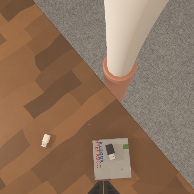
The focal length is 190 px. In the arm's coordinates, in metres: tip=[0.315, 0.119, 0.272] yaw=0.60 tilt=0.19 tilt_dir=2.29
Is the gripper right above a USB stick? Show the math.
USB stick: at (110, 151)
Going straight down, the gripper lands at: (105, 151)
Offset right in the picture ≈ 0.011 m
Offset up in the picture ≈ 0.001 m
Picture right, in the arm's axes = (cos(yaw), sin(yaw)) = (cos(0.60), sin(0.60)) = (0.825, 0.565)
Picture up, in the arm's axes = (-sin(yaw), cos(yaw)) = (-0.565, 0.825)
Move = offset right · picture right + offset up · picture up = 0.011 · (0.825, 0.565) + 0.001 · (-0.565, 0.825) = (0.009, 0.007) m
Goal = tip + move = (0.315, 0.119) + (0.009, 0.007) = (0.324, 0.126) m
Distance to move = √(0.009² + 0.007²) = 0.011 m
Lined up (within 0.02 m)? 0.011 < 0.02, so yes
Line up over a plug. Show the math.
Plug: at (45, 140)
Going straight down, the gripper lands at: (105, 151)
Offset right in the picture ≈ -0.155 m
Offset up in the picture ≈ 0.026 m
Picture right, in the arm's axes = (cos(yaw), sin(yaw)) = (cos(0.60), sin(0.60)) = (0.825, 0.565)
Picture up, in the arm's axes = (-sin(yaw), cos(yaw)) = (-0.565, 0.825)
Move = offset right · picture right + offset up · picture up = -0.155 · (0.825, 0.565) + 0.026 · (-0.565, 0.825) = (-0.143, -0.066) m
Goal = tip + move = (0.315, 0.119) + (-0.143, -0.066) = (0.172, 0.053) m
Distance to move = √((-0.143)² + (-0.066)²) = 0.157 m
Lined up before moving (within 0.02 m)? 0.157 ≥ 0.02, so no
